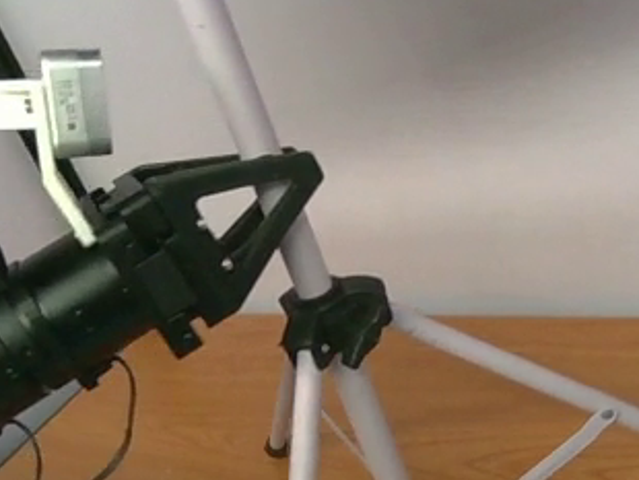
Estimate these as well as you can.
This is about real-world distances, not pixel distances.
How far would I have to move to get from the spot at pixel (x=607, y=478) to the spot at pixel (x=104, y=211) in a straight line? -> The distance is about 15.9 inches.
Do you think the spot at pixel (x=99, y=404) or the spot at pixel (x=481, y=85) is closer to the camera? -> It looks like the spot at pixel (x=481, y=85) is nearer.
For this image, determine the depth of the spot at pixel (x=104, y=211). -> 13.4 inches.
